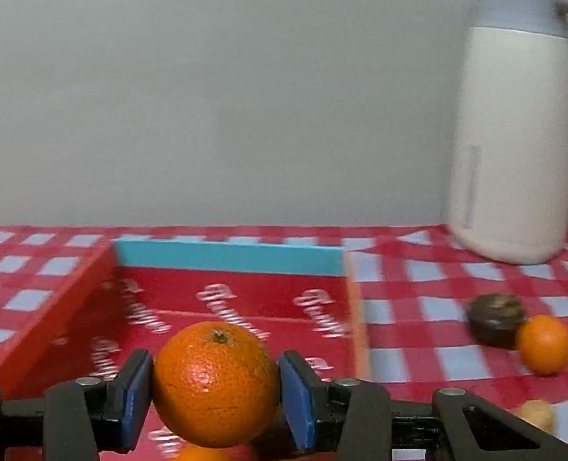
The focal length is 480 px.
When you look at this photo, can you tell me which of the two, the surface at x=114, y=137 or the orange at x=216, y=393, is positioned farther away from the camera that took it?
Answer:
surface at x=114, y=137
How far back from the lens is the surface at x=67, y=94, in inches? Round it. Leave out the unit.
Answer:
20
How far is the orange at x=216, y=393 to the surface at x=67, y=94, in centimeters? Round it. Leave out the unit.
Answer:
49
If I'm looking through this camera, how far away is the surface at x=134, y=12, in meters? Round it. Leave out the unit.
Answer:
0.47
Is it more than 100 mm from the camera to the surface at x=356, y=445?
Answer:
no
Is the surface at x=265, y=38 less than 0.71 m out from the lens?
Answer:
yes
